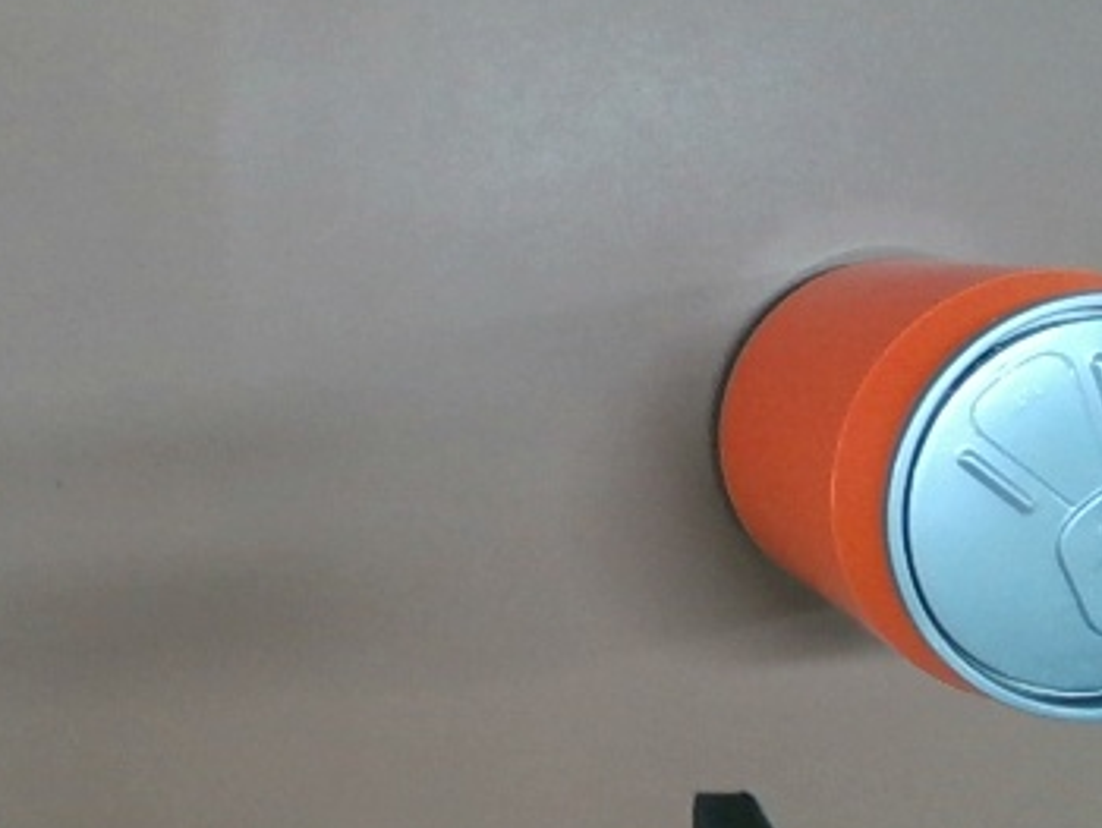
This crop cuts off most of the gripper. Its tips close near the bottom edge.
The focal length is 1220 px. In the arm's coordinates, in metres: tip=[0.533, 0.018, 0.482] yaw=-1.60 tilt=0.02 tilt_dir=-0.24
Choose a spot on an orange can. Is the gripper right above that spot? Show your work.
Orange can: pixel (1043, 473)
Where the gripper would land: (384, 395)
Offset right in the image ≈ 0.254 m
Offset up in the image ≈ -0.012 m
Image right, in the arm's axes = (cos(yaw), sin(yaw)) = (cos(-1.60), sin(-1.60)) = (-0.029, -1.000)
Image up, in the arm's axes = (-sin(yaw), cos(yaw)) = (1.000, -0.029)
Move = offset right × image right + offset up × image up = 0.254 × (-0.029, -1.000) + (-0.012) × (1.000, -0.029) = (-0.019, -0.254) m
New position = tip + move = (0.533, 0.018) + (-0.019, -0.254) = (0.514, -0.236) m
Distance to move = √((-0.019)² + (-0.254)²) = 0.255 m
Lined up (within 0.02 m)? 0.255 ≥ 0.02, so no
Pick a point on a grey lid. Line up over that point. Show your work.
Grey lid: pixel (1097, 514)
Where the gripper would land: (384, 395)
Offset right in the image ≈ 0.276 m
Offset up in the image ≈ -0.028 m
Image right, in the arm's axes = (cos(yaw), sin(yaw)) = (cos(-1.60), sin(-1.60)) = (-0.029, -1.000)
Image up, in the arm's axes = (-sin(yaw), cos(yaw)) = (1.000, -0.029)
Move = offset right × image right + offset up × image up = 0.276 × (-0.029, -1.000) + (-0.028) × (1.000, -0.029) = (-0.036, -0.275) m
New position = tip + move = (0.533, 0.018) + (-0.036, -0.275) = (0.497, -0.257) m
Distance to move = √((-0.036)² + (-0.275)²) = 0.277 m
Lined up before the move (within 0.02 m)? 0.277 ≥ 0.02, so no
